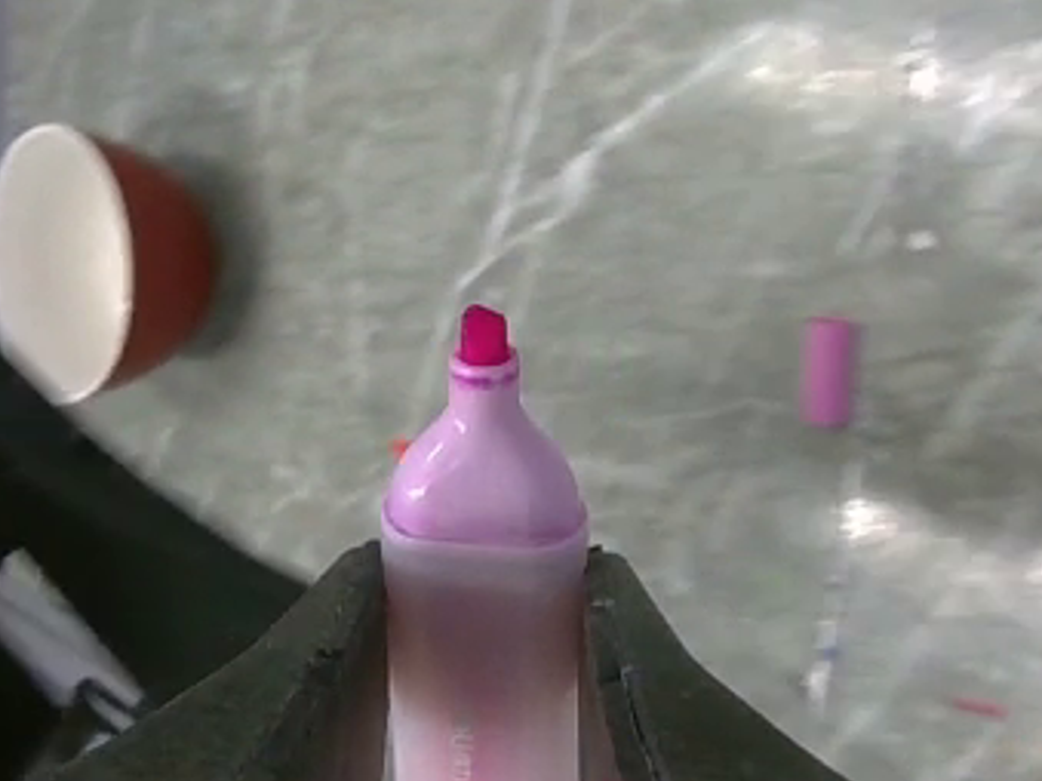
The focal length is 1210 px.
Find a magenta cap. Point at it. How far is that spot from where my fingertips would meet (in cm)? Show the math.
Where the fingertips would meet: pixel (483, 583), depth ≈ 14.9 cm
Magenta cap: pixel (828, 370), depth ≈ 35.0 cm
Forward = object depth - fingertip depth = 35.0 - 14.9 = 20.1 cm
Right of the fingertips ≈ 9.3 cm
Down from the fingertips ≈ -3.7 cm
Distance = √(forward² + right² + down²) = √(20.1² + 9.3² + (-3.7)²) = 22.5 cm
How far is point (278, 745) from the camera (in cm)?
8.7
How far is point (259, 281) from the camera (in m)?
0.52
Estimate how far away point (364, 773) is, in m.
0.12
